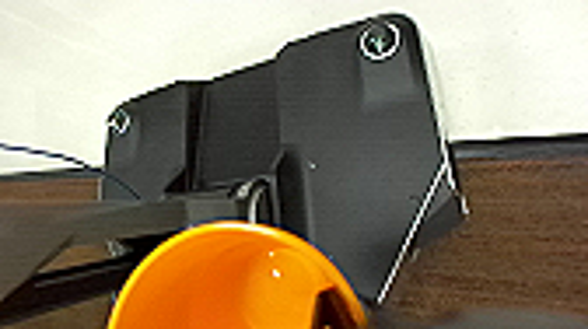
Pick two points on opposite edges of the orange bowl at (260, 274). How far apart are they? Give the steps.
Physical size: about 9.1 cm
Endpoints: (131, 274), (341, 274)
Apparent size = 341 - 131 = 210 px
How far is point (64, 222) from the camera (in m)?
0.23
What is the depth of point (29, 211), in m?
0.22
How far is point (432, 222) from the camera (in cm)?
42.4
